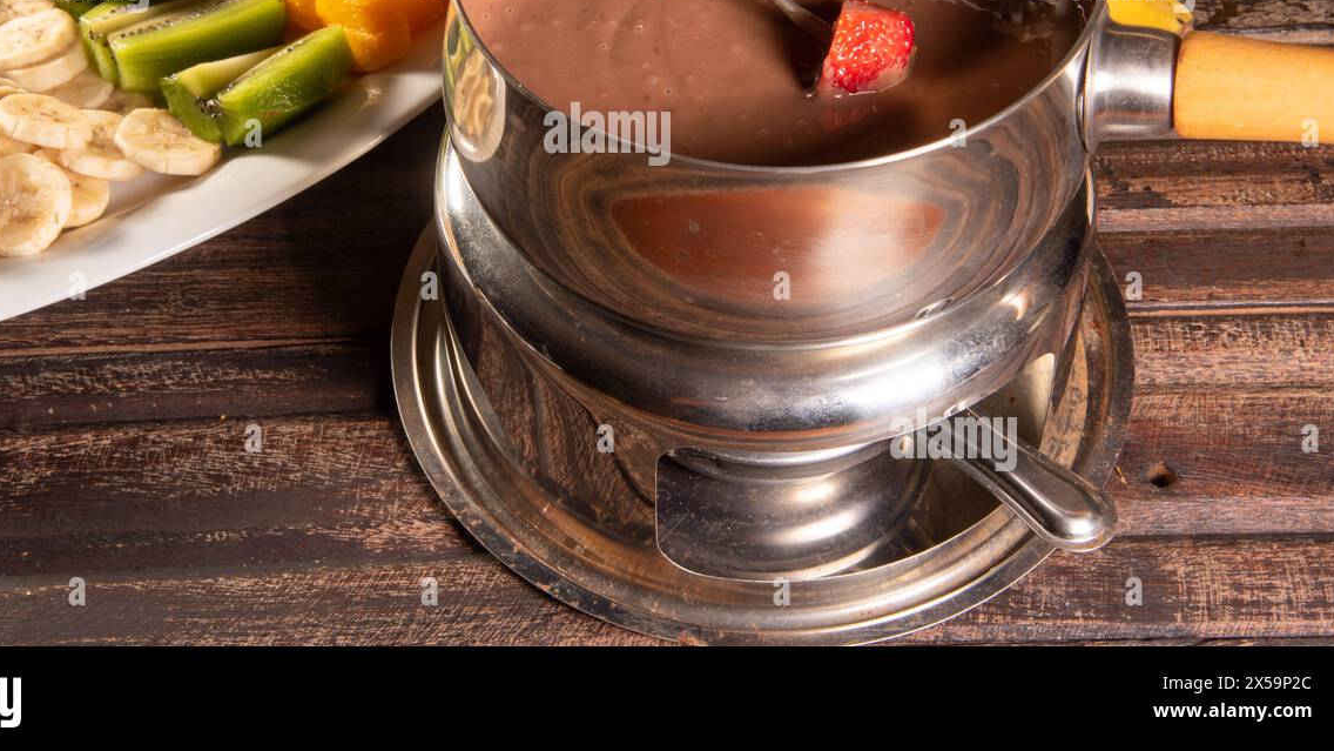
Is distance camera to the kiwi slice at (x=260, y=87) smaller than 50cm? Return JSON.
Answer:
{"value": false}
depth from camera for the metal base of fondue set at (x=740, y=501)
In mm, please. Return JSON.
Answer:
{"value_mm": 618}
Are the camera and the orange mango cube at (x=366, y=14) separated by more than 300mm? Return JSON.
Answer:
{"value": true}
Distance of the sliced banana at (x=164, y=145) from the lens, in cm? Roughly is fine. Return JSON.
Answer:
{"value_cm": 70}
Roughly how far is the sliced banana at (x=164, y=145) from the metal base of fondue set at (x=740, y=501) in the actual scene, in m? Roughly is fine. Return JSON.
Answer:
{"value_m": 0.20}
